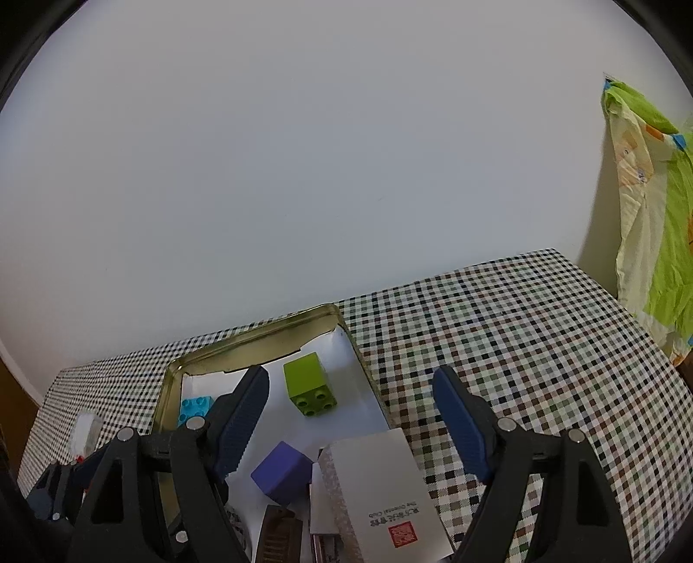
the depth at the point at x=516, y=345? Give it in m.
0.218 m

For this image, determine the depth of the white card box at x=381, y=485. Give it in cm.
9.9 cm

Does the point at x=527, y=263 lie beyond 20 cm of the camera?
yes

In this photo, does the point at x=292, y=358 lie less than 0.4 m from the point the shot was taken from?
yes

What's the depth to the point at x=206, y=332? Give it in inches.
13.9 in

